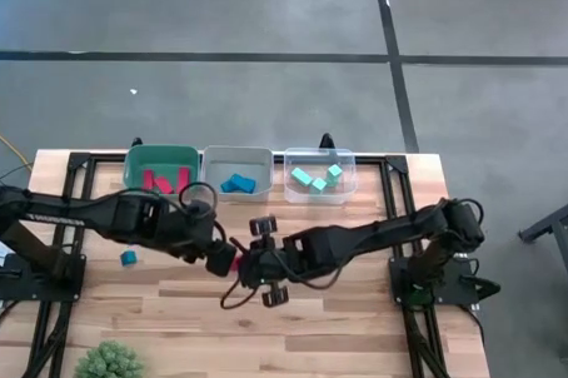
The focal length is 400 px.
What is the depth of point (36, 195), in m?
0.637
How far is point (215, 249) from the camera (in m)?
0.724
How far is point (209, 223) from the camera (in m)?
0.661
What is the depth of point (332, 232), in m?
0.654
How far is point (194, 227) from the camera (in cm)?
63.2
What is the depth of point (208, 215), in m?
0.663
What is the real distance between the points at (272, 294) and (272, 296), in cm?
0.2
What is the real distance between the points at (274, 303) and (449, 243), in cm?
33.3
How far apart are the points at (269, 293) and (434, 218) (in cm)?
33.0
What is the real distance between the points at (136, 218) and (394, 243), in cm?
41.4
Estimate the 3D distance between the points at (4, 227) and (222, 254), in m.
0.365
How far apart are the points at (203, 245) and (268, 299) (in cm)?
17.3
